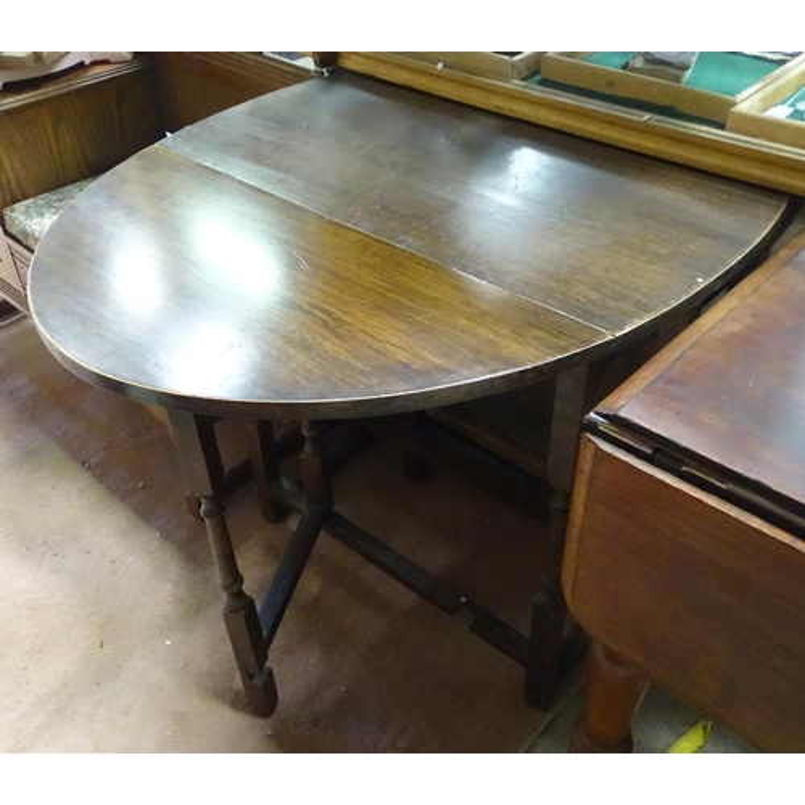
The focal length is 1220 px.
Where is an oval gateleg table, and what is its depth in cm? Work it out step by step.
Position in the image: (377, 298)
Opposite edges: (42, 330), (770, 240)
Apparent size = √((770 - 42)² + (330 - 240)²) = 734 px
Real size ≈ 99.3 cm
Distance from the camera = focal length × real size / apparent size = 1220 × 99.3 / 734 = 165.0 cm
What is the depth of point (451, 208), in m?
1.73
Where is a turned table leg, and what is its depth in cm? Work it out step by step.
Position in the image: (557, 530)
Opposite edges: (538, 707), (573, 369)
Apparent size = √((573 - 538)² + (707 - 369)²) = 340 px
Real size ≈ 51.0 cm
Distance from the camera = focal length × real size / apparent size = 1220 × 51.0 / 340 = 183.0 cm
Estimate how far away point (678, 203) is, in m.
1.71
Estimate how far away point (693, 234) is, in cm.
164.2
